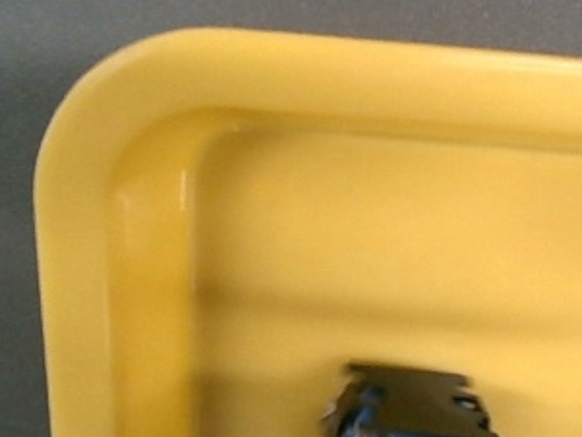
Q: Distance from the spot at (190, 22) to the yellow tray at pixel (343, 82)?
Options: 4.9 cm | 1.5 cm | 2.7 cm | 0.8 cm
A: 4.9 cm
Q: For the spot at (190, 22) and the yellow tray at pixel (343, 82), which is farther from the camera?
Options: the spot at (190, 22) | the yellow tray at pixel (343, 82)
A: the spot at (190, 22)
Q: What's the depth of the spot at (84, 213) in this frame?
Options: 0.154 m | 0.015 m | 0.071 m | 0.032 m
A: 0.154 m
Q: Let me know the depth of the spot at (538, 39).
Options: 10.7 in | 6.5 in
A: 6.5 in
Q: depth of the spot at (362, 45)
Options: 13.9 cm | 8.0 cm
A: 13.9 cm
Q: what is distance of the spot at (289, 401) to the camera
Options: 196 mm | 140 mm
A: 196 mm
